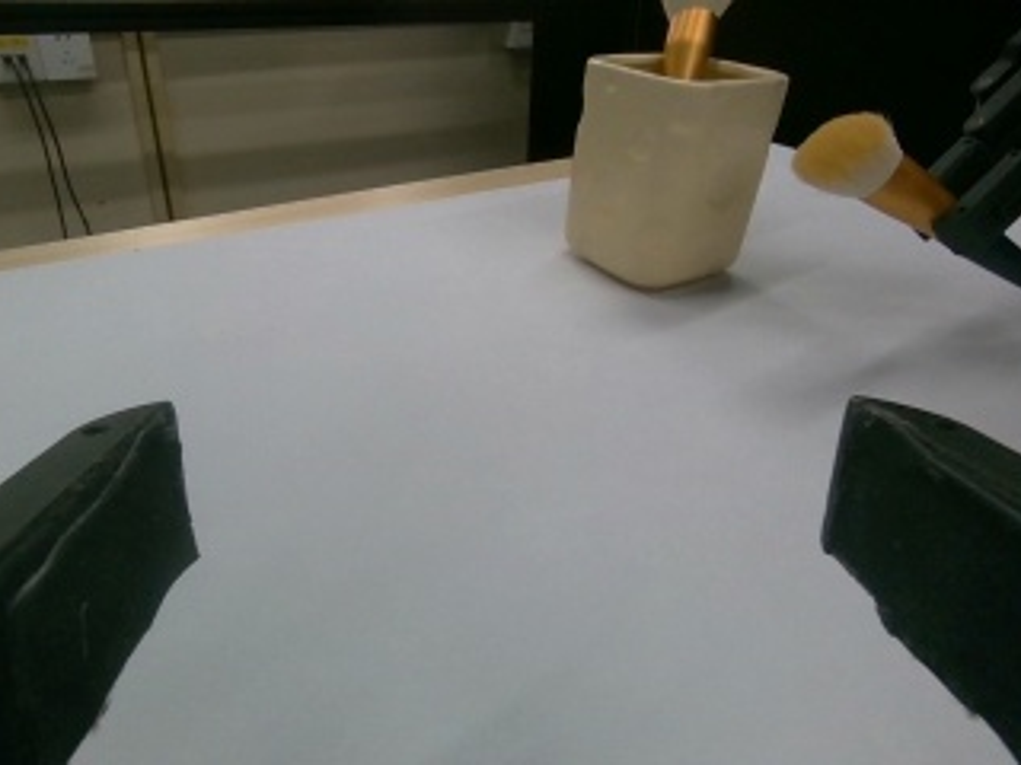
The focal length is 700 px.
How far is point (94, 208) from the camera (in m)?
1.37
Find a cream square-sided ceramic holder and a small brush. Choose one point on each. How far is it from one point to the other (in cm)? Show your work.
Cream square-sided ceramic holder: at (674, 135), depth: about 32.9 cm
Small brush: at (853, 164), depth: about 26.4 cm
Offset across the image: about 5.8 cm
Depth offset = 32.9 - 26.4 = 6.5 cm
Total distance = sqrt(offset across the image^2 + depth offset^2) = sqrt(5.8^2 + 6.5^2) = 8.7 cm
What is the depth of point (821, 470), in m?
0.26
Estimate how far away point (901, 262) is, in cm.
42.8
